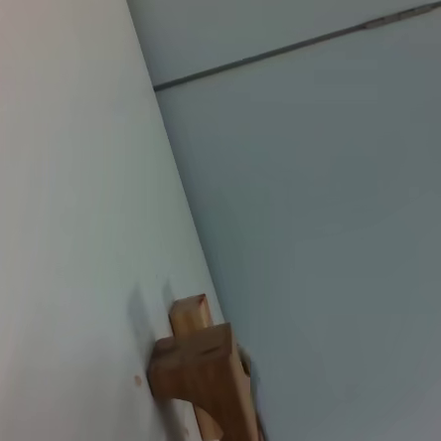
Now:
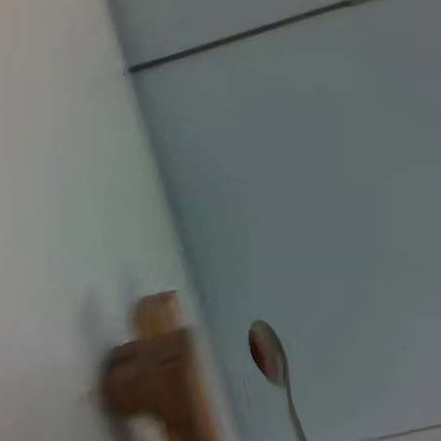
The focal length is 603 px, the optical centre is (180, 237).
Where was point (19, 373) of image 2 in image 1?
[84, 352]
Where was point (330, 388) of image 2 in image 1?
[352, 399]
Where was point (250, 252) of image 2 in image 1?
[272, 263]
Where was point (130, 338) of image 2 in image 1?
[167, 336]
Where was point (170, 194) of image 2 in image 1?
[193, 206]
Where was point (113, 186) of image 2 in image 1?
[147, 194]
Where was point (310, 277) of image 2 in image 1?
[331, 288]
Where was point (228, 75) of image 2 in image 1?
[251, 92]
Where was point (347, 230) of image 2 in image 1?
[367, 242]
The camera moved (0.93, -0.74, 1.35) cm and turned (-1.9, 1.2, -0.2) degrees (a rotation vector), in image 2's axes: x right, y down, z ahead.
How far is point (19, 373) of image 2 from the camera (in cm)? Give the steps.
In image 1: (84, 352)
Lens distortion: small
Corrected for the turn = (84, 352) rotated by (1.9, -1.2, 0.2) degrees = (71, 331)
Shift in x = 71 - 19 = 52 px
Pixels from centre = 71 - 180 = -109 px
Depth = (focal length * move right - pixels from centre * move ahead) / shift = (603 * 0.93 - (-109) * 1.35) / 52 = (560.79 - (-147.15)) / 52 = 707.94 / 52 = 13.6 cm
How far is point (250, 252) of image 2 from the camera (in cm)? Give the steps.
In image 1: (272, 263)
Lens distortion: small
Corrected for the turn = (272, 263) rotated by (1.9, -1.2, 0.2) degrees = (259, 243)
Shift in x = 259 - 250 = 9 px, too small to triangulate
Depth: about 50.4 cm
